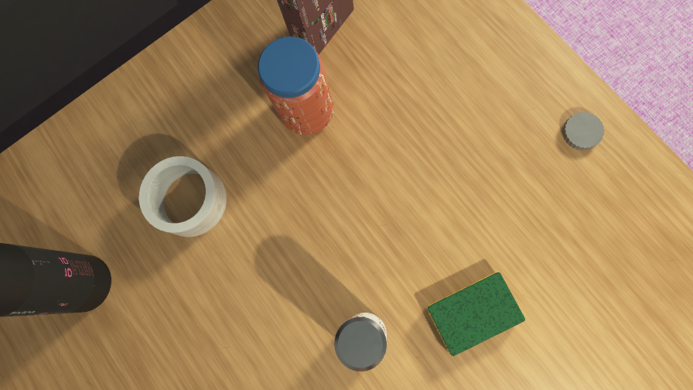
Operator: Quick one: depth of the jar at x=296, y=84 (inches)? Number only.
Robot: 21.6
Operator: The can at x=361, y=342 and the point at x=285, y=115: which one is nearer to the camera?
Robot: can at x=361, y=342
Operator: Estimate the distance between the camera and the sponge at x=475, y=313. In inches, please. Number only.
Robot: 23.5
Operator: Guess how far the point at x=471, y=381 is from the lens. In inches, please. Number only.
Robot: 23.9
